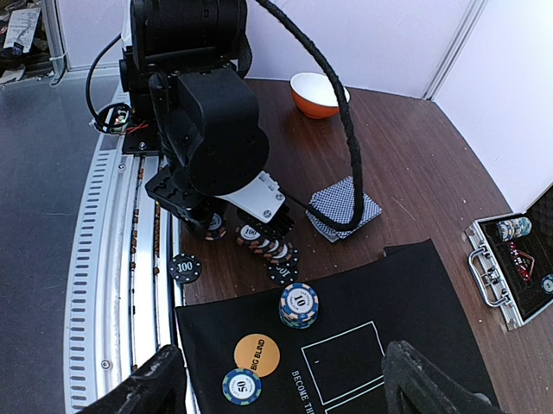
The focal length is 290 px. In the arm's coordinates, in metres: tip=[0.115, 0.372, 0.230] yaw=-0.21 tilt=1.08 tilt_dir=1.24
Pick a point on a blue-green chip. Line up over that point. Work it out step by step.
Blue-green chip: at (240, 383)
Spot straight below the gripper: (240, 385)
Error right in the picture ≈ 0.001 m
Error up in the picture ≈ 0.002 m
Picture right, in the arm's axes = (cos(yaw), sin(yaw)) = (cos(-0.21), sin(-0.21)) = (0.978, -0.208)
Picture up, in the arm's axes = (-sin(yaw), cos(yaw)) = (0.208, 0.978)
Move = error right × picture right + error up × picture up = 0.001 × (0.978, -0.208) + 0.002 × (0.208, 0.978) = (0.001, 0.002) m
Goal = tip + move = (0.115, 0.372) + (0.001, 0.002) = (0.116, 0.374) m
Length of the move = √(0.001² + 0.002²) = 0.002 m
Lined up before the move (within 0.02 m)? 0.002 < 0.02, so yes
